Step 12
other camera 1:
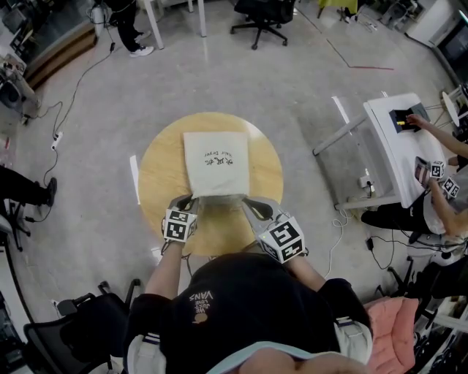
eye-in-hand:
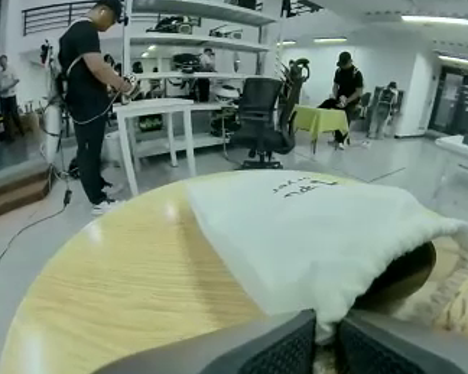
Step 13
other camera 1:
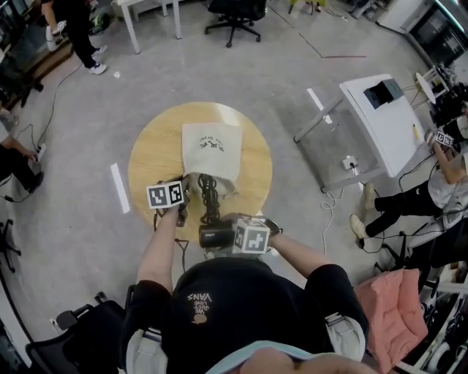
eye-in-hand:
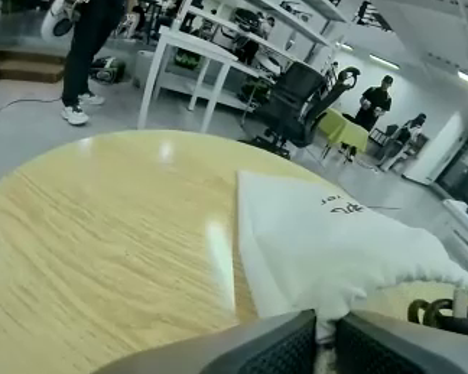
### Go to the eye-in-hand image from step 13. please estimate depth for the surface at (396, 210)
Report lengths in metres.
I'd estimate 2.59 meters.

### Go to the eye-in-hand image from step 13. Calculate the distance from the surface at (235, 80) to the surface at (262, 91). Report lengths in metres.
The distance is about 0.70 meters.

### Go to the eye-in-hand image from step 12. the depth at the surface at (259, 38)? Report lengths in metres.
It's roughly 3.25 meters from the lens.

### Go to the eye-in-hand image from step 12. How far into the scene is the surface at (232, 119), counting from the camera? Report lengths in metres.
Somewhere near 2.93 meters.

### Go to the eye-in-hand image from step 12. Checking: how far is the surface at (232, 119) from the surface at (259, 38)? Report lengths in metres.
It comes to 1.56 meters.

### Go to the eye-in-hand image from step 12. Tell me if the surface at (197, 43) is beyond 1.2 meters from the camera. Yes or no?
yes

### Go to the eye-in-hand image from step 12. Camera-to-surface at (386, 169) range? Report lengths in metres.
About 2.61 meters.

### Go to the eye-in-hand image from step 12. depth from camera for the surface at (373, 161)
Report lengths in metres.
Close to 2.93 meters.

